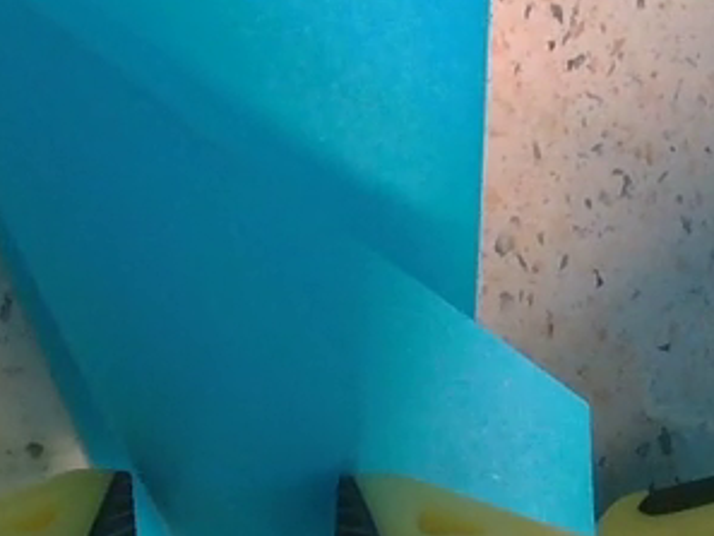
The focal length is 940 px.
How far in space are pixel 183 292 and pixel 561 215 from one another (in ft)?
0.249

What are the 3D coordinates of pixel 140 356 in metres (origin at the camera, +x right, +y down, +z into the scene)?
(-0.020, 0.008, 0.086)

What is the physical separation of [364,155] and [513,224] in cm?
4.1

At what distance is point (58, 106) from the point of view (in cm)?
7.8

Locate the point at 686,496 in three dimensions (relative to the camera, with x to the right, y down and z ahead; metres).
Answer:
(0.046, 0.032, 0.144)

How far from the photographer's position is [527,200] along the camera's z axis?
140 millimetres

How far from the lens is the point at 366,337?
0.096m

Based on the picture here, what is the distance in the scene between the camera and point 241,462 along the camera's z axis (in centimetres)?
9.3

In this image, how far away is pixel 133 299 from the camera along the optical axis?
8.4 cm

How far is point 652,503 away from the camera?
14.4 cm

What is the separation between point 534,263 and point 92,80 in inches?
3.22

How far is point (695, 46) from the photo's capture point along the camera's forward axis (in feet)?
0.526

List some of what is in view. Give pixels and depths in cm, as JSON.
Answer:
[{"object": "paper plane", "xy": [227, 150], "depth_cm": 8.7}]

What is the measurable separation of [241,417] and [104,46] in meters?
0.038

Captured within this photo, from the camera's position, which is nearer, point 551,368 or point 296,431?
point 296,431

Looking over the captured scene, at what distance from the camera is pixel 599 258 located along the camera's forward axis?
15.2cm
